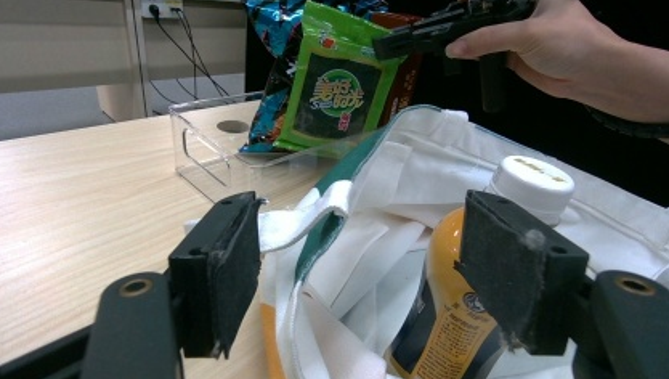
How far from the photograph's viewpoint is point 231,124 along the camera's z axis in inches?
21.09

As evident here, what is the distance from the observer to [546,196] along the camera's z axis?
0.444 feet

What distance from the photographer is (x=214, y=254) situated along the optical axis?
70mm

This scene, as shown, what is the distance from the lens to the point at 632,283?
2.41 inches

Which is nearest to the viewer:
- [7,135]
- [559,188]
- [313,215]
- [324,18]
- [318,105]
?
[559,188]

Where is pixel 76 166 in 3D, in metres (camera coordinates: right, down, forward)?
(-0.283, -0.025, 0.378)

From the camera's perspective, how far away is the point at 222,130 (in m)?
0.512

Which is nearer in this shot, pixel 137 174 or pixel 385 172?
pixel 385 172

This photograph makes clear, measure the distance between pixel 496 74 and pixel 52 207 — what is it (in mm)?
440

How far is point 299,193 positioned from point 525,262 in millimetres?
293

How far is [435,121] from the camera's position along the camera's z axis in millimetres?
282

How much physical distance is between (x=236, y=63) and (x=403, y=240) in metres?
1.701

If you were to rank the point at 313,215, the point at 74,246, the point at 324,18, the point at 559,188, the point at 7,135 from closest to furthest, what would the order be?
1. the point at 559,188
2. the point at 313,215
3. the point at 74,246
4. the point at 324,18
5. the point at 7,135

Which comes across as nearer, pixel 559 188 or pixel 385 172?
pixel 559 188

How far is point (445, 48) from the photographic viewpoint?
0.318 m

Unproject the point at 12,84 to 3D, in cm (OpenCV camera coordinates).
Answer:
(-112.1, -36.5, 120.2)

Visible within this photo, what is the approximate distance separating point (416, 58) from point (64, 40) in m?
1.422

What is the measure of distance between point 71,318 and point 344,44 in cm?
32.3

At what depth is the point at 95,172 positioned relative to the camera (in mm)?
374

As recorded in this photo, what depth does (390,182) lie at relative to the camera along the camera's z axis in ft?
1.020

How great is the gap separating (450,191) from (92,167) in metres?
0.380

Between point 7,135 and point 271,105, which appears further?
point 7,135

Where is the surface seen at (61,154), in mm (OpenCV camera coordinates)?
(-311, -39, 394)
